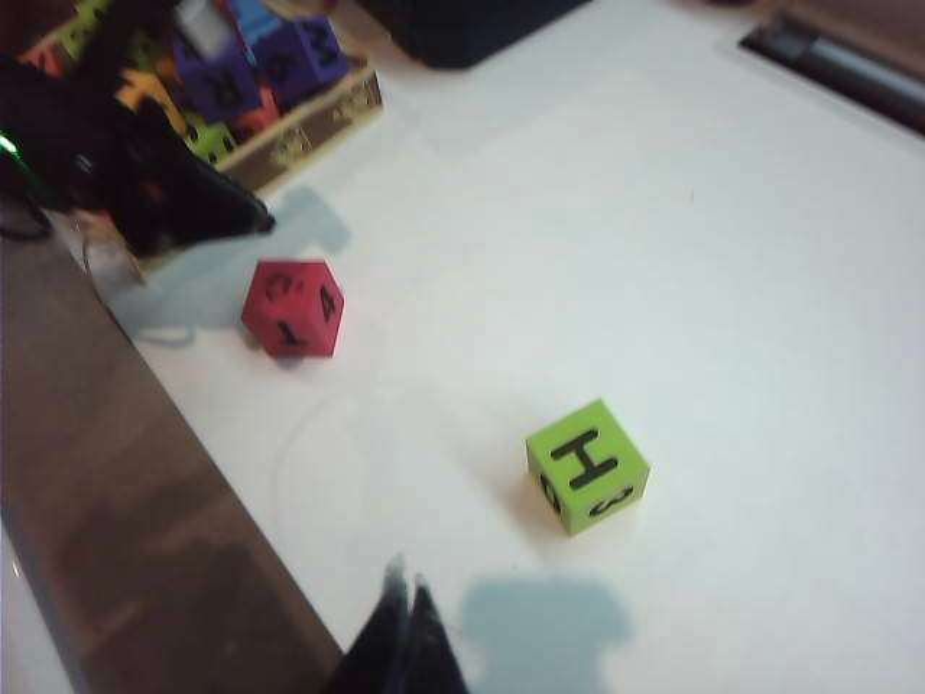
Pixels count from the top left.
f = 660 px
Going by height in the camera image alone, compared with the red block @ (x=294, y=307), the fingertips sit lower.
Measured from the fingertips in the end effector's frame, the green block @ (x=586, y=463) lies 0.069 m right, 0.167 m down and 0.218 m forward.
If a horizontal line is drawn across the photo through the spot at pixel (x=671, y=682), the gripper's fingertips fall above it.
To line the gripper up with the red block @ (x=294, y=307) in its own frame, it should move 0.118 m left and 0.130 m down.
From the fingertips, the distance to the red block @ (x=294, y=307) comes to 0.374 m.
